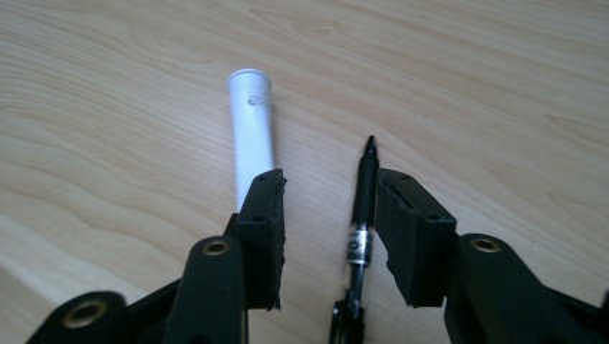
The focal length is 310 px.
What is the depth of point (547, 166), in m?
0.173
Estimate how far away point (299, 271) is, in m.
0.148
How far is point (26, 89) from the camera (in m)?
0.205
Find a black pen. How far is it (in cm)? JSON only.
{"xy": [348, 311], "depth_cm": 13.7}
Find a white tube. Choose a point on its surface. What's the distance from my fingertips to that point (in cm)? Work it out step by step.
Where the fingertips would meet: pixel (328, 195), depth ≈ 11.2 cm
White tube: pixel (247, 80), depth ≈ 17.3 cm
Ahead = object depth − fingertip depth = 17.3 − 11.2 = 6.1 cm
Right of the fingertips ≈ -4.0 cm
Down from the fingertips ≈ -5.9 cm
Straight-line distance = √(ahead² + right² + down²) = √(6.1² + (-4.0)² + (-5.9)²) = 9.4 cm
